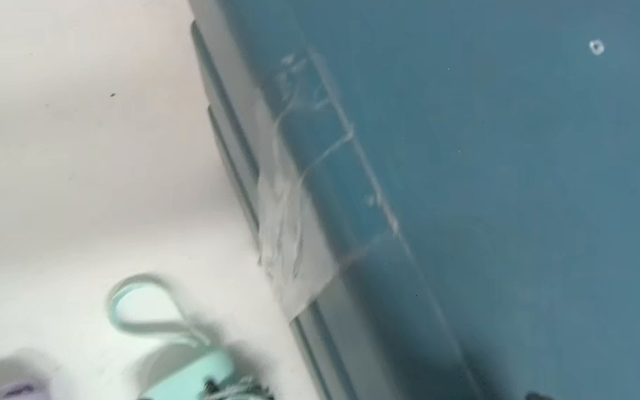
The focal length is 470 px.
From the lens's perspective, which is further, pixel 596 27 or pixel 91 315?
pixel 91 315

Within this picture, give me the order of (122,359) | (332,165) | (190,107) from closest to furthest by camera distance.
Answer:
(332,165), (122,359), (190,107)

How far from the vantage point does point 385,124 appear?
117 millimetres

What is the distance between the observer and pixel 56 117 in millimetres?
336

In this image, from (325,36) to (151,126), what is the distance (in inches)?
9.89

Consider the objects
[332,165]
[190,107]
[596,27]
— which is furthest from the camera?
[190,107]

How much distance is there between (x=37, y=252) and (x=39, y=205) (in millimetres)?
29

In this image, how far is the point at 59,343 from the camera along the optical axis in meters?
0.302

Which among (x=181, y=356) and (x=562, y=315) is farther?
(x=181, y=356)

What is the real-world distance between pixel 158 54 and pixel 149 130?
0.058m

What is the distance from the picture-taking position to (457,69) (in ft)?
0.410

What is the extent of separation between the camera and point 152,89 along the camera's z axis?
0.350 metres

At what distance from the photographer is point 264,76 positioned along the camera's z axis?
115mm

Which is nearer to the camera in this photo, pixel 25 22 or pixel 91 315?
pixel 91 315

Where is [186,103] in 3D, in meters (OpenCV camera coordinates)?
(-0.097, -0.068, 0.350)

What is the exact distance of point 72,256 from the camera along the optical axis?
0.315 m

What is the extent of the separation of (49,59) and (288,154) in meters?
0.308

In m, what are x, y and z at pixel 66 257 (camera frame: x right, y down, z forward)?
(-0.158, 0.032, 0.314)

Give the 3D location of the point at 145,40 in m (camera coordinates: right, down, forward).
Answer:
(-0.131, -0.115, 0.359)

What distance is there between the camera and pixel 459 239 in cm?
11.2

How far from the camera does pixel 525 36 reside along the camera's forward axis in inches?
5.16

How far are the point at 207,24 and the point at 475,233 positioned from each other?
10.0cm

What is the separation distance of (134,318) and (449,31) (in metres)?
0.261
